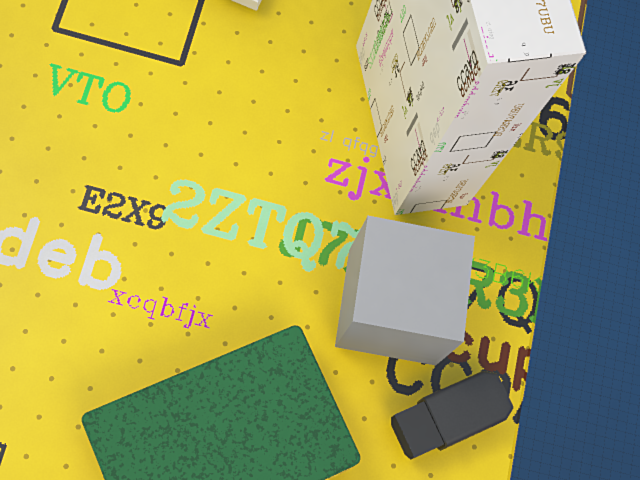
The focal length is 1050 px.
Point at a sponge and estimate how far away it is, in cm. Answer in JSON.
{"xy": [229, 420], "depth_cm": 44.8}
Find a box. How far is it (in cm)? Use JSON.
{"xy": [459, 88], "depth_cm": 40.3}
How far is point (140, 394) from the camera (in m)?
0.446
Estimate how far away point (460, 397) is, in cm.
47.6
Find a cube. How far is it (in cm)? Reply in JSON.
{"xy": [405, 291], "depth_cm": 45.5}
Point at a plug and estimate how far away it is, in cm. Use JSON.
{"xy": [452, 414], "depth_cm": 47.3}
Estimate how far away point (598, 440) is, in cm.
134.0
